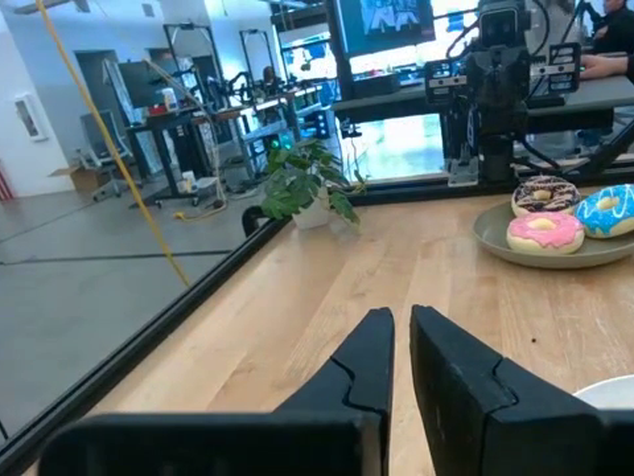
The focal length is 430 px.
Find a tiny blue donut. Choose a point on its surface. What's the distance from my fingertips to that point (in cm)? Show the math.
Where the fingertips would meet: pixel (395, 316), depth: about 11.0 cm
Tiny blue donut: pixel (614, 210), depth: about 46.1 cm
Ahead = object depth - fingertip depth = 46.1 - 11.0 = 35.1 cm
Right of the fingertips: about 27.1 cm
Down from the fingertips: about -5.3 cm
Distance = sqrt(ahead^2 + right^2 + down^2) = sqrt(35.1^2 + 27.1^2 + (-5.3)^2) = 44.7 cm
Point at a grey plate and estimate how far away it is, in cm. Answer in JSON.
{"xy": [600, 251], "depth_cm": 42.4}
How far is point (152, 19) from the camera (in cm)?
447.0
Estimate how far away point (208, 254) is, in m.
2.886
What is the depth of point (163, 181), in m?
4.499
